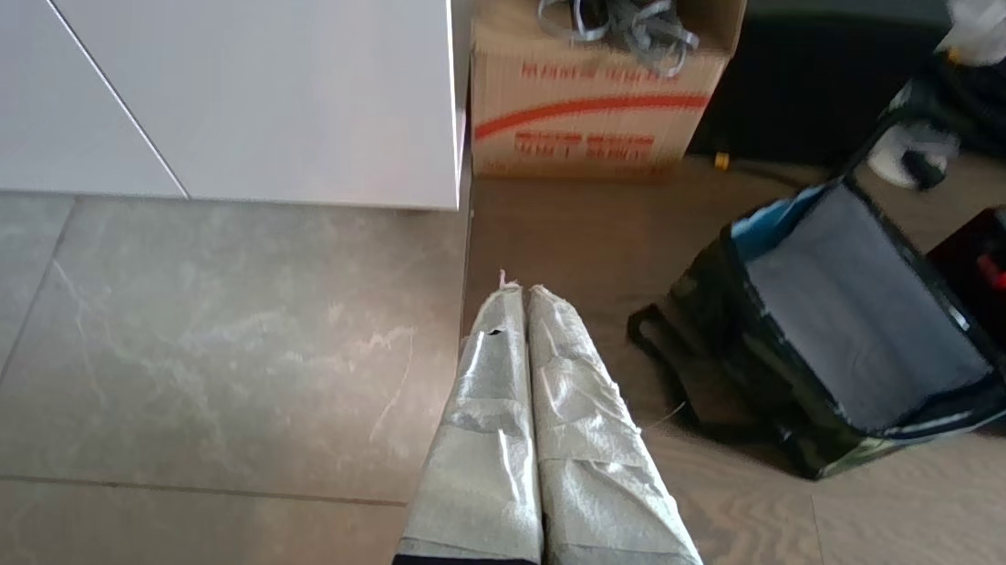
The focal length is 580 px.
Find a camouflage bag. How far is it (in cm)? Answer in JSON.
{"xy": [857, 361], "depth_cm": 75.4}
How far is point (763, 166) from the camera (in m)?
0.892
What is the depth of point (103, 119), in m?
0.621
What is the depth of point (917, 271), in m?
0.654
